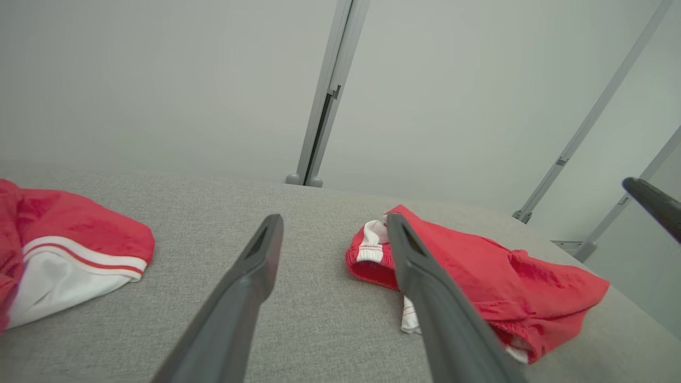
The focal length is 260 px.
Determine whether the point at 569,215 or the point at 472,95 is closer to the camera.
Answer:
That's the point at 472,95.
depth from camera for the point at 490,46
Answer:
Estimated at 71.7 cm.
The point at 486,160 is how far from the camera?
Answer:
Roughly 94.3 cm.
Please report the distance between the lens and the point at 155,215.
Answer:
26.2 cm or so.
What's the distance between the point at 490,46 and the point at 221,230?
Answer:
The distance is about 84.4 cm.
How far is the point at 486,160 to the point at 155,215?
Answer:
The distance is about 100.0 cm.
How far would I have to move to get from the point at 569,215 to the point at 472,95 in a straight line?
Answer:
Around 92.5 cm.
